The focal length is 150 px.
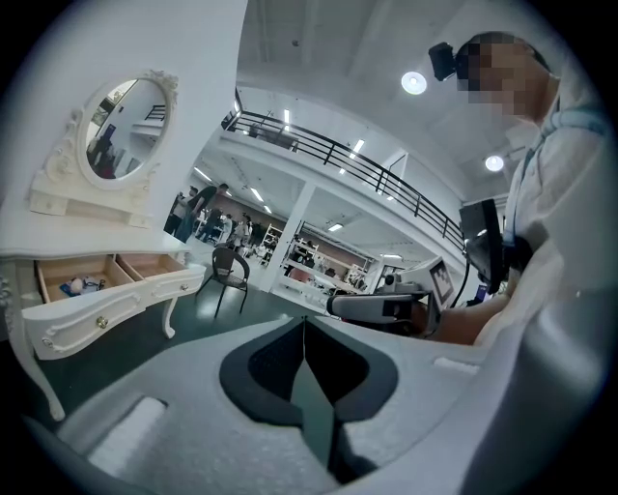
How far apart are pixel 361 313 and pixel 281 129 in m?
4.05

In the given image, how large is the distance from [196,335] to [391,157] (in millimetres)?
5678

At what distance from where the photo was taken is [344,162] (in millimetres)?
3061

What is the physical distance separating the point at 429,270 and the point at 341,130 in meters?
4.64

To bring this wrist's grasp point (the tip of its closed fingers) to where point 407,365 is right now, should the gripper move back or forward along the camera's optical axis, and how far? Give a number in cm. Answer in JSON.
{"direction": "back", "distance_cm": 6.9}

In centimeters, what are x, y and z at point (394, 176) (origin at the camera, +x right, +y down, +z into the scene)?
(225.1, -172.4, 314.5)

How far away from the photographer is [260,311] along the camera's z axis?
193.8 cm

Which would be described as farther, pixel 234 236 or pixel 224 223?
pixel 224 223

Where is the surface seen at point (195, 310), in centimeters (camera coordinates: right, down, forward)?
(-112.9, 68.3, 122.0)

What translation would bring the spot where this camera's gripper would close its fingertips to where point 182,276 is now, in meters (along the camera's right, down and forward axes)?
(-0.558, 0.091, 0.420)

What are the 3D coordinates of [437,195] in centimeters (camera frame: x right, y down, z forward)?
(412.3, -152.3, 347.8)

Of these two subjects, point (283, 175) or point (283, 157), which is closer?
point (283, 157)

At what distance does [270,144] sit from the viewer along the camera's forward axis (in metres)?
2.65

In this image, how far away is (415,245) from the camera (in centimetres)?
337.6

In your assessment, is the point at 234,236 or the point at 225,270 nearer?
the point at 225,270

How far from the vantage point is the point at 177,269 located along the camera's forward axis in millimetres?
652

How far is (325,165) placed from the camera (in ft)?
9.00

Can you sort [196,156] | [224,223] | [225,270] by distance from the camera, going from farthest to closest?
[224,223] > [225,270] > [196,156]

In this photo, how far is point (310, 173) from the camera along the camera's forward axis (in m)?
2.77

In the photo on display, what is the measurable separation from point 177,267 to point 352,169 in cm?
362.8

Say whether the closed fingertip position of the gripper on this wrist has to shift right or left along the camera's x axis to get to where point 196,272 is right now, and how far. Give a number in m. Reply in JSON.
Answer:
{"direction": "left", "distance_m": 0.555}

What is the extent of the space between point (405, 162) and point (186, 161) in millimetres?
4864

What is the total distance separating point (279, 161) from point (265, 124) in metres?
1.40

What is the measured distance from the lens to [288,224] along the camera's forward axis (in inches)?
109.58

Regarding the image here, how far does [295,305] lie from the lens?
9.473ft

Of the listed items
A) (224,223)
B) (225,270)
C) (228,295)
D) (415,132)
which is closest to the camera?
(225,270)

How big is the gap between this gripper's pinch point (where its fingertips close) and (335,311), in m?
0.06
